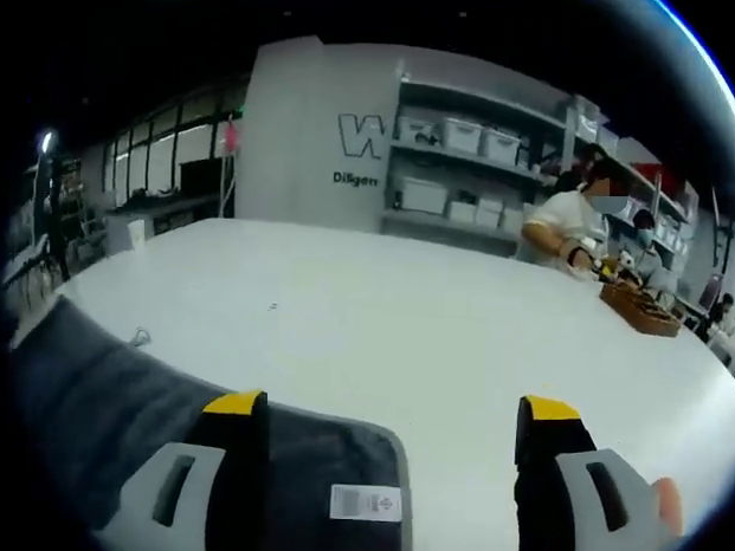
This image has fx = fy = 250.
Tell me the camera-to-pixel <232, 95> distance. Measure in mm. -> Depth: 2457 millimetres.
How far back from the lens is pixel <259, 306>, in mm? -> Roughly 367 millimetres from the viewpoint.
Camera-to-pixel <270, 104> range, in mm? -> About 2060 millimetres.
